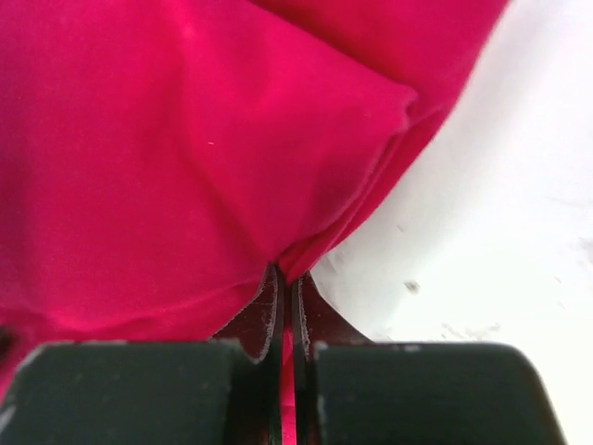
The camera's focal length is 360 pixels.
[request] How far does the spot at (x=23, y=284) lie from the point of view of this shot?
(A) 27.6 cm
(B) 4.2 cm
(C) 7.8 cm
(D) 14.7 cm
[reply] (D)
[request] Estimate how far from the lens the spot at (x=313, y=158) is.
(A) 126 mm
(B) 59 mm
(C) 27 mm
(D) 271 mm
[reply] (A)
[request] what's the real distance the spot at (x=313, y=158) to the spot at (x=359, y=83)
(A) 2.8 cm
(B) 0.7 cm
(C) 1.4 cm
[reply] (A)
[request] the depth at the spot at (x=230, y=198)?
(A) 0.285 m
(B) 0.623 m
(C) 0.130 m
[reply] (C)
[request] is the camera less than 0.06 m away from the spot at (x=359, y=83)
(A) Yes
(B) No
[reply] (B)
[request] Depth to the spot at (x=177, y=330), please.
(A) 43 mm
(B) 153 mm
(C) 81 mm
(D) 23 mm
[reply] (B)
